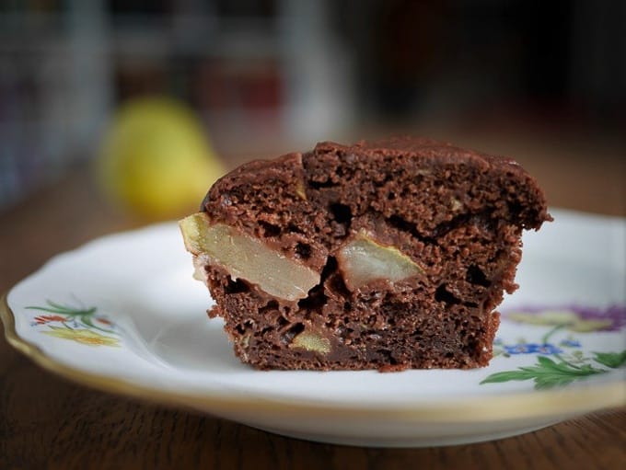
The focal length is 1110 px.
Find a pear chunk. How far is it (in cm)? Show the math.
Pixel: (247, 258)
Endpoints: (179, 223), (309, 288)
Span in pixels = √((309 - 179)² + (288 - 223)²) = 145 px
Actual span ≈ 2.9 cm
Distance from the camera = focal length · actual span / span in pixels = 1110 · 2.9 / 145 = 22.2 cm
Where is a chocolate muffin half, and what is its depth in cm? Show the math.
Pixel: (365, 254)
Endpoints: (197, 270), (548, 218)
Span in pixels = √((548 - 197)² + (270 - 218)²) = 355 px
Actual span ≈ 7.0 cm
Distance from the camera = focal length · actual span / span in pixels = 1110 · 7.0 / 355 = 21.9 cm
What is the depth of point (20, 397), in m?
0.208
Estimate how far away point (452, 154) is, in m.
0.216
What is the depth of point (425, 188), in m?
0.217
